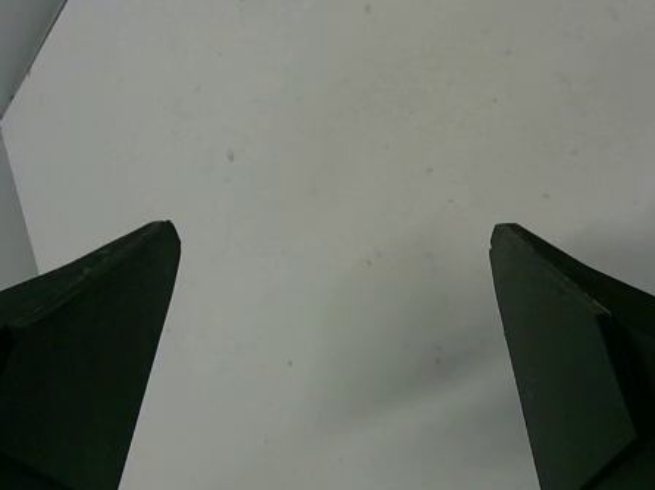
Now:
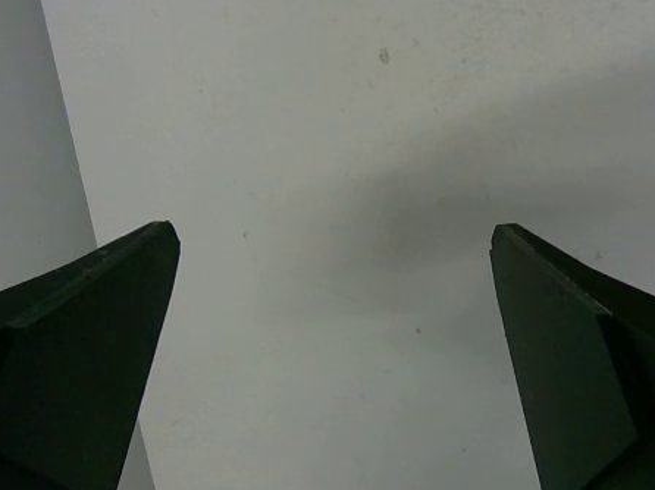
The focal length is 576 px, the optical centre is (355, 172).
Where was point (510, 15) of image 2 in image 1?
[293, 104]
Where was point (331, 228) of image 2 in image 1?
[221, 299]
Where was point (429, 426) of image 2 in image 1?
[313, 447]
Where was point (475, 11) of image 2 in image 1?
[274, 108]
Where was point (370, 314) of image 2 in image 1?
[257, 363]
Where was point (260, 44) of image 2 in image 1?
[158, 174]
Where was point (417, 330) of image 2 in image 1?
[289, 363]
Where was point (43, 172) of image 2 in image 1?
hidden
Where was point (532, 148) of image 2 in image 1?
[324, 191]
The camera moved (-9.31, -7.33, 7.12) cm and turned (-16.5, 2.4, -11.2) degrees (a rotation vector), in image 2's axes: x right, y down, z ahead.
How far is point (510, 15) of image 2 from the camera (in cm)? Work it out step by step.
Match in image 1: (293, 104)
Lens distortion: small
Without the rotation = (293, 104) rotated by (16.5, -2.4, 11.2) degrees = (295, -90)
Parallax in x = 295 − 510 = -215 px
Pixels from centre = 295 − 355 = -60 px
Depth = (focal length × move right − pixels from centre × move ahead) / parallax = (576 × (-9.31) − (-60) × 7.12) / (-215) = (-5362.56 − (-427.2)) / (-215) = -4935.36 / (-215) = 23.0 cm
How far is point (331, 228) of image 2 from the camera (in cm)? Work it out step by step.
Match in image 1: (221, 299)
Lens distortion: small
Without the rotation = (221, 299) rotated by (16.5, -2.4, 11.2) degrees = (192, 102)
Parallax in x = 192 − 331 = -139 px
Pixels from centre = 192 − 355 = -163 px
Depth = (focal length × move right − pixels from centre × move ahead) / parallax = (576 × (-9.31) − (-163) × 7.12) / (-139) = (-5362.56 − (-1160.56)) / (-139) = -4202 / (-139) = 30.2 cm
